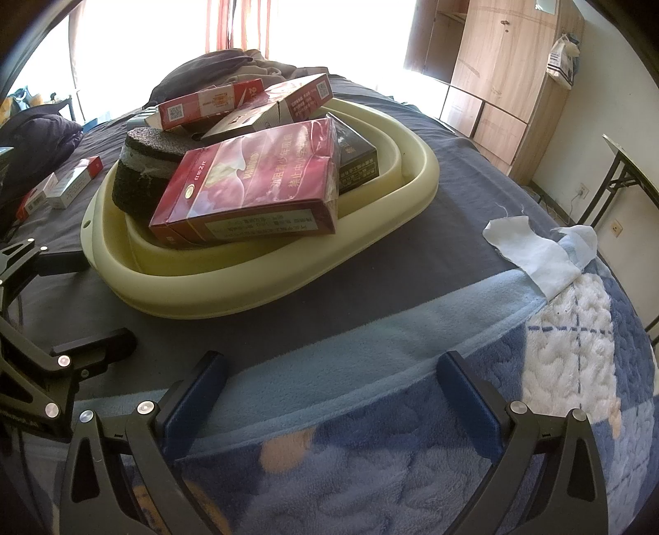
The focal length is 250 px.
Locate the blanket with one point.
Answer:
(412, 431)

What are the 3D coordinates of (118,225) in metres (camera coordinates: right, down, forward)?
(-0.145, -0.042, 0.129)

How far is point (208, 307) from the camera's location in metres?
0.098

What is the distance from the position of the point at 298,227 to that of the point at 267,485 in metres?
0.115

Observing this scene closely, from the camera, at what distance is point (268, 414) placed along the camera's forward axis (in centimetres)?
10.6

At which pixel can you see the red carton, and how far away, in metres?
[255,185], 0.100 metres

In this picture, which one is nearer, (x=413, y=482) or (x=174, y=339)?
(x=413, y=482)

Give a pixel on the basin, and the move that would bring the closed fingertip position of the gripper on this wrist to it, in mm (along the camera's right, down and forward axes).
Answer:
(255, 288), offset (-31, -36, -28)

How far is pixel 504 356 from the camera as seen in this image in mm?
124

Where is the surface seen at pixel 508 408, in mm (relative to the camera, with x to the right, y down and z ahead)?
(61, 42, 66)

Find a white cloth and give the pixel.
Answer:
[531,251]

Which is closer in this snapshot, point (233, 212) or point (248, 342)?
point (233, 212)

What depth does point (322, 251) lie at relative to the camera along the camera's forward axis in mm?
110

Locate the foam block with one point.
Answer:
(139, 176)

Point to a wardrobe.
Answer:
[506, 69]

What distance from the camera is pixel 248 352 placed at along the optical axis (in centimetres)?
12.6

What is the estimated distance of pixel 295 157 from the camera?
0.105 metres

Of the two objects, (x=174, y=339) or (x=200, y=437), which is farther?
(x=174, y=339)

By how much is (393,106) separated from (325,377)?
483 mm

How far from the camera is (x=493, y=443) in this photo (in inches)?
2.37

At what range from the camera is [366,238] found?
0.394 feet

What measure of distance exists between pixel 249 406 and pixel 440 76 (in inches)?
88.33

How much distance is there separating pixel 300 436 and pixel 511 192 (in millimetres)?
312
